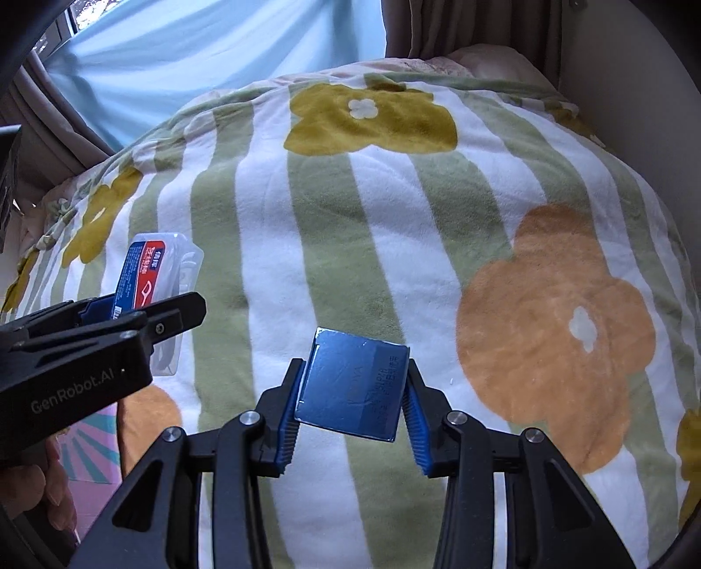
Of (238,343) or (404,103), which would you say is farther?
(404,103)

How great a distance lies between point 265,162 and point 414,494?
382mm

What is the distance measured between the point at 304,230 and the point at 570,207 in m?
0.309

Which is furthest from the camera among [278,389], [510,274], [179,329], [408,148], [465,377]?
[408,148]

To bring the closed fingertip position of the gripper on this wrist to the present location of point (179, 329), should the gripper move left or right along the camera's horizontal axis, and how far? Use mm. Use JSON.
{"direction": "left", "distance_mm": 86}

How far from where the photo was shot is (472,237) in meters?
0.247

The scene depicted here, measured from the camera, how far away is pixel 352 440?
0.199m

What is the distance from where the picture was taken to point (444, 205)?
0.250m

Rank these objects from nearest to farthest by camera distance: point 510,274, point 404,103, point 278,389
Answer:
1. point 278,389
2. point 510,274
3. point 404,103

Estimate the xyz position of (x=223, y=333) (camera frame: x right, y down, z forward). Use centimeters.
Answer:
(-12.9, 3.5, 24.9)

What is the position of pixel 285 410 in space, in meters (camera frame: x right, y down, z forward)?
(-0.021, 0.036, 0.081)

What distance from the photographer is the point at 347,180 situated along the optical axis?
0.268 m

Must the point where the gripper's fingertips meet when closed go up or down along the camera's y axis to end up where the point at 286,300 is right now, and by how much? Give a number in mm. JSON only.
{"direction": "up", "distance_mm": 35}

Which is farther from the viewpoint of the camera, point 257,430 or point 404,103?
point 404,103

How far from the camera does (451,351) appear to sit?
221mm

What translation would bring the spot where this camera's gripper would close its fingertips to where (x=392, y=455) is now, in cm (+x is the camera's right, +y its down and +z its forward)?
(3.2, 9.0, 5.9)

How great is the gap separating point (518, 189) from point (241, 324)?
0.325m

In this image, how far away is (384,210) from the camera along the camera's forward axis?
25.9 centimetres

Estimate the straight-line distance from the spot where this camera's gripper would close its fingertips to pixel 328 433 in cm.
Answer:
10.8

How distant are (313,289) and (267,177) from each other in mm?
152

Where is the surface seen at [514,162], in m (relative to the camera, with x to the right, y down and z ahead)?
(0.192, -0.160, 0.243)

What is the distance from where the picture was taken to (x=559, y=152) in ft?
0.741

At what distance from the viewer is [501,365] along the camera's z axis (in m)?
0.205

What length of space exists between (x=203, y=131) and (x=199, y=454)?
0.537m

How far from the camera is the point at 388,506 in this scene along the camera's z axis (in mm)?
167

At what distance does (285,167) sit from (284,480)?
1.061ft

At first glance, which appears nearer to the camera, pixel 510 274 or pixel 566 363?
pixel 566 363
